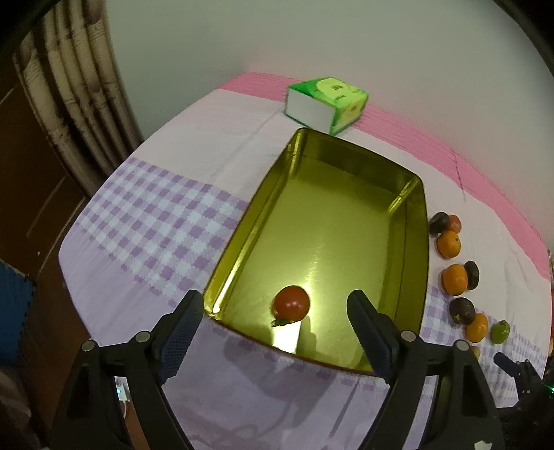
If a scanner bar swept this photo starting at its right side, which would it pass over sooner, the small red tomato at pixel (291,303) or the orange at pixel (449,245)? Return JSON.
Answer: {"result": "the orange"}
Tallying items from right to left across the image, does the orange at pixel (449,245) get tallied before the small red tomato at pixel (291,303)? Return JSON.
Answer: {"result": "yes"}
